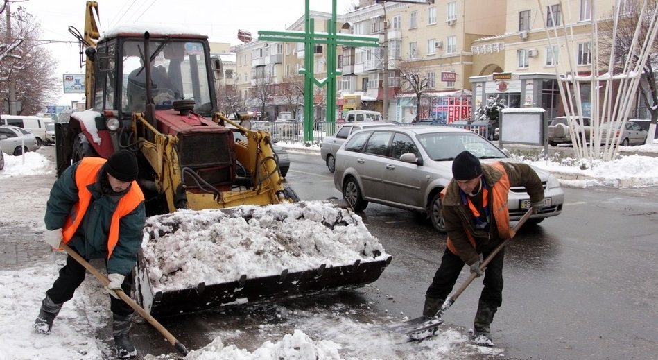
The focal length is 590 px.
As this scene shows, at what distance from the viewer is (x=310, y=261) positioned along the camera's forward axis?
5453 mm

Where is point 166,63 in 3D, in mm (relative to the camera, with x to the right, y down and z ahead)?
(-2227, -1592, 8109)

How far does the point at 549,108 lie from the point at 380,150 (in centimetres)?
3282

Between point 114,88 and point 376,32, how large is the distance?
5457cm

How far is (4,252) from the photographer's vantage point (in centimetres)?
761

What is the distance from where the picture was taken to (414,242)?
335 inches

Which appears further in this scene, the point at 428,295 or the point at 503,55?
the point at 503,55

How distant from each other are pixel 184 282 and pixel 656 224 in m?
8.11

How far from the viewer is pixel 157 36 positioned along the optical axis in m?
8.00

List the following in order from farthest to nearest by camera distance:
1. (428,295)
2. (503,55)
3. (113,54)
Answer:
(503,55), (113,54), (428,295)

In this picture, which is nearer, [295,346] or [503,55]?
[295,346]

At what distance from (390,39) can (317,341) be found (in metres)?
55.4

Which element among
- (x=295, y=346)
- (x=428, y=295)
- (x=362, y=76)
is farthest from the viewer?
(x=362, y=76)

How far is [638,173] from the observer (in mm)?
15438

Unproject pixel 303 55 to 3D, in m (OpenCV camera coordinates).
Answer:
(-3.12, -15.20, 72.25)

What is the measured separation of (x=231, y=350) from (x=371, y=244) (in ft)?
7.21

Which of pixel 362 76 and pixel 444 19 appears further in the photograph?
pixel 362 76

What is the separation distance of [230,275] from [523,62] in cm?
4349

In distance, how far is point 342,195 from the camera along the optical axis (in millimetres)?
12375

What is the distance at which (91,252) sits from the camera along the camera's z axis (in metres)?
4.48

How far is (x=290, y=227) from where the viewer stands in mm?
5762

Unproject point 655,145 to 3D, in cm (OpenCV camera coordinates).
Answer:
(1616, -172, 2936)

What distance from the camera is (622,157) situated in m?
17.0
